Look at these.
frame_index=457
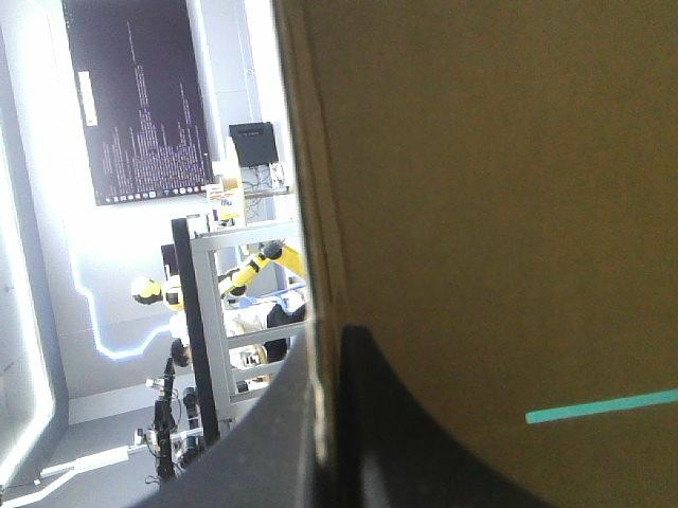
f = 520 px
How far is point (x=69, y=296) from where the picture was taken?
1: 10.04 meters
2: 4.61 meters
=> 2: 4.61 meters
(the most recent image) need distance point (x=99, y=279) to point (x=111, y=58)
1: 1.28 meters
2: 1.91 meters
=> 2: 1.91 meters
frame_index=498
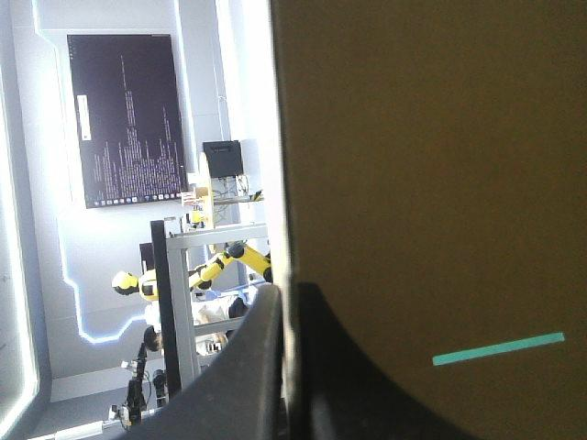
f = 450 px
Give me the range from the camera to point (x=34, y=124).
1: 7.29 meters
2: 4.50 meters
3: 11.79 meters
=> 2: 4.50 meters
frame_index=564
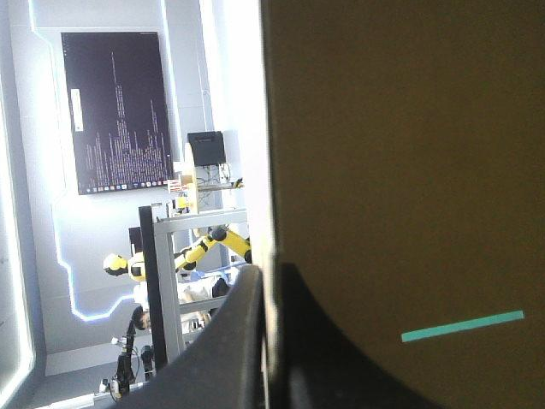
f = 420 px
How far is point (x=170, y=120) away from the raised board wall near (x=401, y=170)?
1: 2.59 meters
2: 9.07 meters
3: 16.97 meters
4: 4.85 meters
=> 4: 4.85 meters
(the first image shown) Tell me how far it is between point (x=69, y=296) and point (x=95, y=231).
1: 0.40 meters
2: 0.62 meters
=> 2: 0.62 meters
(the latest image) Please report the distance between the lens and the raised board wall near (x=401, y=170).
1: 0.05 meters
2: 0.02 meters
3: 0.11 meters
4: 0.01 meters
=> 3: 0.11 meters
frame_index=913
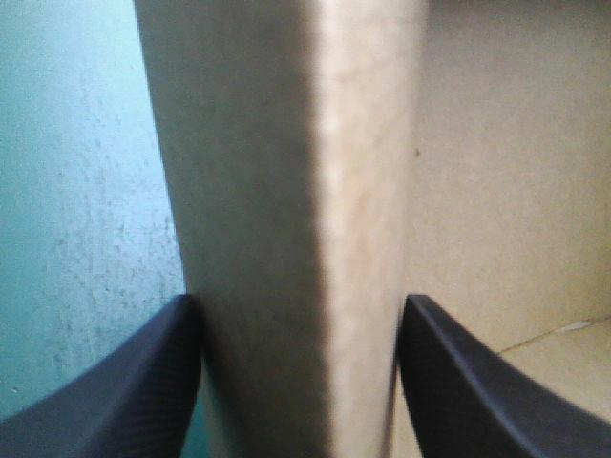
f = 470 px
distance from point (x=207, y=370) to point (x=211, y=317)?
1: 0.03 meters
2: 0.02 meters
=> 2: 0.02 meters
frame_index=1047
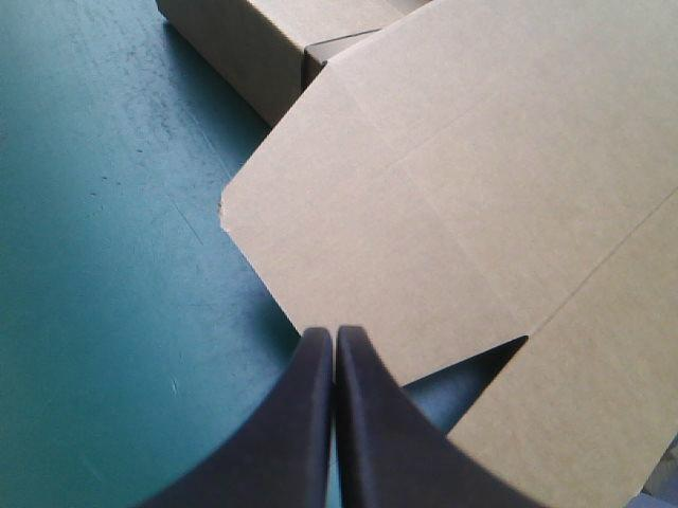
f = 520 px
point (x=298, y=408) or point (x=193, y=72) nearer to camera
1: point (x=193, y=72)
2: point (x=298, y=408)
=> 2: point (x=298, y=408)
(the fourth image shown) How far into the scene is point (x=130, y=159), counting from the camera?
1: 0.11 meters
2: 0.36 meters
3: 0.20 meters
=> 2: 0.36 meters
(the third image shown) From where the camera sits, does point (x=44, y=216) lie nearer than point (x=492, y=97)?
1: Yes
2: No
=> 2: No
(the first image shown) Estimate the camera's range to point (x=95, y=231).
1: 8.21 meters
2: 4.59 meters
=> 2: 4.59 meters
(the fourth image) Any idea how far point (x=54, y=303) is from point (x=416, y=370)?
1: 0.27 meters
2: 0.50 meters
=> 1: 0.27 meters
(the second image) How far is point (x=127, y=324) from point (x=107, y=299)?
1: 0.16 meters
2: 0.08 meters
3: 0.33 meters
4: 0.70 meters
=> 3: 0.33 meters
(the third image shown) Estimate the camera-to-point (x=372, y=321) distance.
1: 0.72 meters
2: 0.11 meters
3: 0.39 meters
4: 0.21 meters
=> 2: 0.11 meters
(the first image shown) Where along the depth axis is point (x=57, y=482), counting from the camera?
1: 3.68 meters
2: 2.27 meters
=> 2: 2.27 meters
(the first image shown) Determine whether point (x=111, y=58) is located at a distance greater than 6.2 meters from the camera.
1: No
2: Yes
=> 1: No
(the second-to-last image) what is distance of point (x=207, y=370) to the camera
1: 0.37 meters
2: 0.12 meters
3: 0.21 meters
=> 2: 0.12 meters
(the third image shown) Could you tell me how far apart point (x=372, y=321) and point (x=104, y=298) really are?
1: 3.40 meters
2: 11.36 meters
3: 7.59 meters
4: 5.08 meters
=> 4: 5.08 meters
